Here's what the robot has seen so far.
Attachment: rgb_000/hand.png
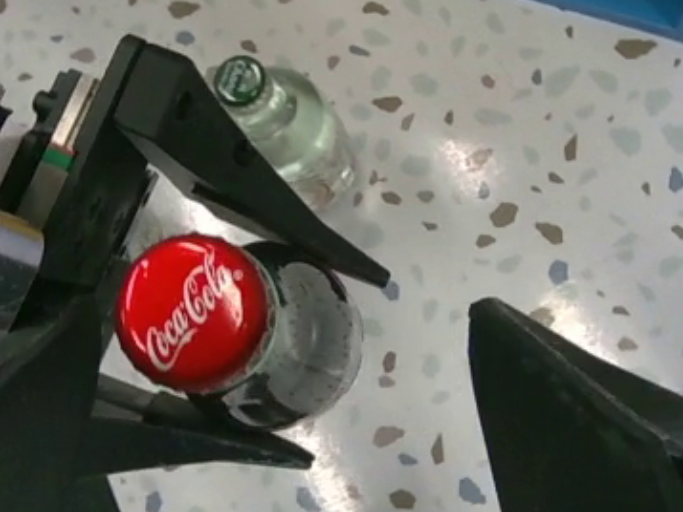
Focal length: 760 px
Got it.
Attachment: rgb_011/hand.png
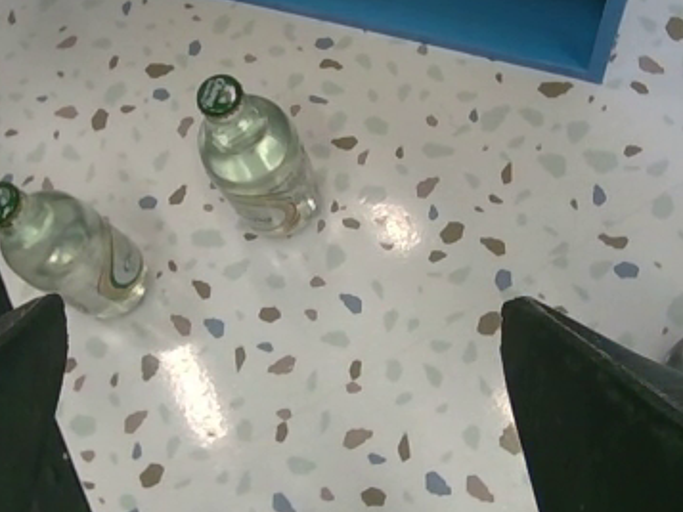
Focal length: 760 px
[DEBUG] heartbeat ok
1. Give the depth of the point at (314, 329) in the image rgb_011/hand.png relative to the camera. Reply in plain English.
Its depth is about 0.545 metres.
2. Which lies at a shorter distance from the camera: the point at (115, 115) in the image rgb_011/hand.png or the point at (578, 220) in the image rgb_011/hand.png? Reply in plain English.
The nearer one is the point at (578, 220) in the image rgb_011/hand.png.
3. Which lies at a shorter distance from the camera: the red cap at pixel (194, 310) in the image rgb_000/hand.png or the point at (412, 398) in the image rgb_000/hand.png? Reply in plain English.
The red cap at pixel (194, 310) in the image rgb_000/hand.png is closest.
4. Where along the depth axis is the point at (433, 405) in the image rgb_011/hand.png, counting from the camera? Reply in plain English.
Its depth is about 0.516 metres.
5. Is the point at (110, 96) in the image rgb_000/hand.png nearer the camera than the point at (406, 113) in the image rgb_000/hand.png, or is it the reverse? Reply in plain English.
The closer one is the point at (110, 96) in the image rgb_000/hand.png.
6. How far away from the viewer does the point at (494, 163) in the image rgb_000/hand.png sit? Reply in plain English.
Estimated at 0.502 metres.
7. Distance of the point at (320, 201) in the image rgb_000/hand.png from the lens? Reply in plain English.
Close to 0.486 metres.
